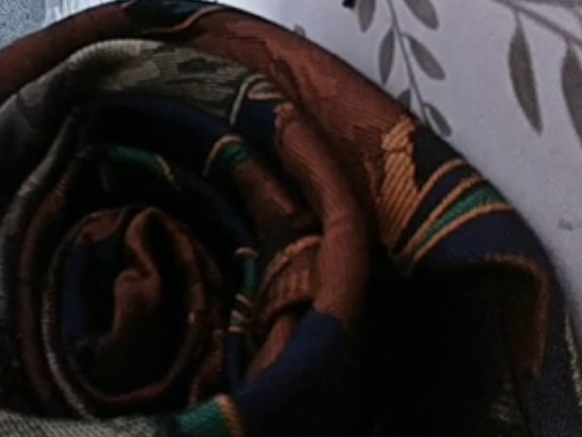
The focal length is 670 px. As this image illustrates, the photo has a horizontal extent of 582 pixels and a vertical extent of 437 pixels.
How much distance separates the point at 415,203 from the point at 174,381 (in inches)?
1.30

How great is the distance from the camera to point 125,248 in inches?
3.09

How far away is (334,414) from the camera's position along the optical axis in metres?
0.06

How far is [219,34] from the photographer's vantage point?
8.7 centimetres

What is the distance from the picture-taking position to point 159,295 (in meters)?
0.08

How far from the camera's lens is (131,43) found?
8.2 cm

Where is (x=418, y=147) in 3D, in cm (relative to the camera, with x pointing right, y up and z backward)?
(1.3, 0.7, -6.7)

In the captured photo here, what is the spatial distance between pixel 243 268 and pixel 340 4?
36mm

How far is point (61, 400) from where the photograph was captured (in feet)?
0.22

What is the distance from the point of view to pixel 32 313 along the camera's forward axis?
7.0cm

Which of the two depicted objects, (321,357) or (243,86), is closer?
(321,357)

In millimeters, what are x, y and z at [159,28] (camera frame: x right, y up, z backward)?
(-18, 27, -90)

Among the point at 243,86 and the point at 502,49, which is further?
the point at 243,86

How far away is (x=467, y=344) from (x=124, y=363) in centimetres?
3.8

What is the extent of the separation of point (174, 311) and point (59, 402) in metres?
0.02

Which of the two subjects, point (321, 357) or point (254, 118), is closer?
point (321, 357)

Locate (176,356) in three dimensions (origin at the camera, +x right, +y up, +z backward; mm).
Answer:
(-13, -16, -75)

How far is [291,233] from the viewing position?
6.9cm

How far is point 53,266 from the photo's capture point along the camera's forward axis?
7.5cm
